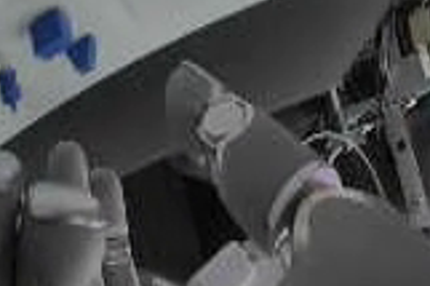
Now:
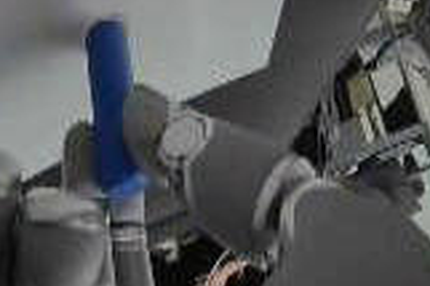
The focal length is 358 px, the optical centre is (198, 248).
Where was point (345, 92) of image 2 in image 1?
[406, 26]
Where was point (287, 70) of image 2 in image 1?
out of view
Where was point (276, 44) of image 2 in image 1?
out of view
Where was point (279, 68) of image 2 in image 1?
out of view
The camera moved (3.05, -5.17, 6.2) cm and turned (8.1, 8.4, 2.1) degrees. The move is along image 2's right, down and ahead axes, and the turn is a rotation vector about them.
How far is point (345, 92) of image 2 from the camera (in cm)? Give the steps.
Match in image 1: (406, 26)
Lens distortion: too large to triangulate
Depth: about 123.8 cm
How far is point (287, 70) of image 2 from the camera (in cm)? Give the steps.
Match in image 1: out of view, so can't triangulate
Depth: about 24.9 cm
